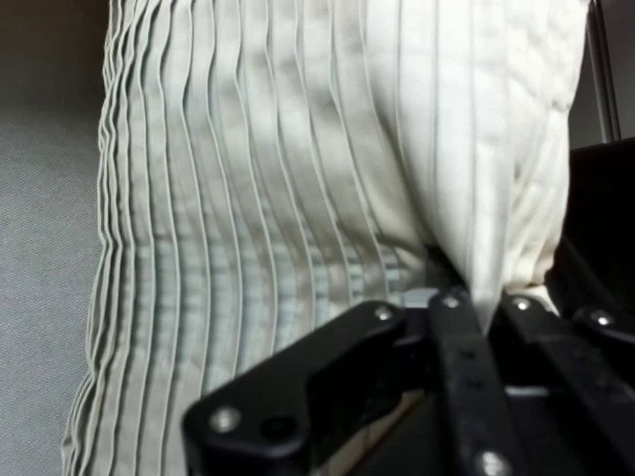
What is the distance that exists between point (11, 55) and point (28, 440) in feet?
0.79

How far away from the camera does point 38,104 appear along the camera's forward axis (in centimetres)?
33.6

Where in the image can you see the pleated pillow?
[251, 164]

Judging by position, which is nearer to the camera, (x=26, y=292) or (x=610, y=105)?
(x=26, y=292)

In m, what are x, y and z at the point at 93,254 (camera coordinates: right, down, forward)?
(-0.149, 0.011, 0.341)

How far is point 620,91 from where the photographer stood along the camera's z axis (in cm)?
97.1

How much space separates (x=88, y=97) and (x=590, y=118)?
1.03 m

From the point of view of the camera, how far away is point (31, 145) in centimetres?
33.0

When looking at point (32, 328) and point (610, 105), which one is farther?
point (610, 105)

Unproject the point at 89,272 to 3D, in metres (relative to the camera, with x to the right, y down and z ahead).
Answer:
(-0.150, 0.023, 0.337)

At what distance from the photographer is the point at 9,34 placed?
0.33 m

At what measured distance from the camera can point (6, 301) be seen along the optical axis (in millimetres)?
309

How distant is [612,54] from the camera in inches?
38.16

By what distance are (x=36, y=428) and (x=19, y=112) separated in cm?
19.7

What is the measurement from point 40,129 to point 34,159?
0.02 meters

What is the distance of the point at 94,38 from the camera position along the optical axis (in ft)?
1.19

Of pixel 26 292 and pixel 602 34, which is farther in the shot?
pixel 602 34

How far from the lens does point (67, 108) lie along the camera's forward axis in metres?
0.34
